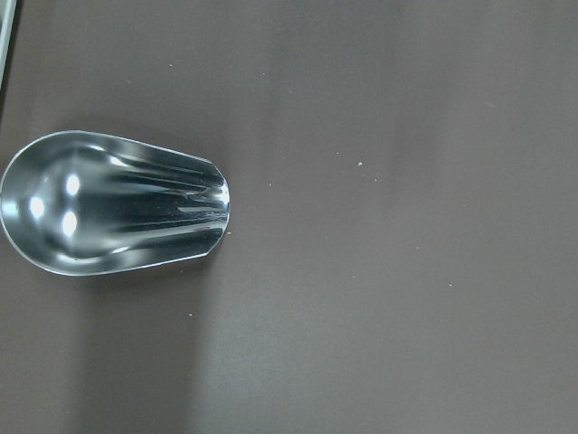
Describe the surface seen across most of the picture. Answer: It is a plain, smooth grey-brown surface with a few tiny light specks on it.
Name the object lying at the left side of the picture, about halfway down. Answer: a shiny metal scoop
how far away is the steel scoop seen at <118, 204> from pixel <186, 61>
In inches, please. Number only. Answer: 4.6
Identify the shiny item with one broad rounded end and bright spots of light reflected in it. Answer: It looks like a metal scoop without a visible handle.
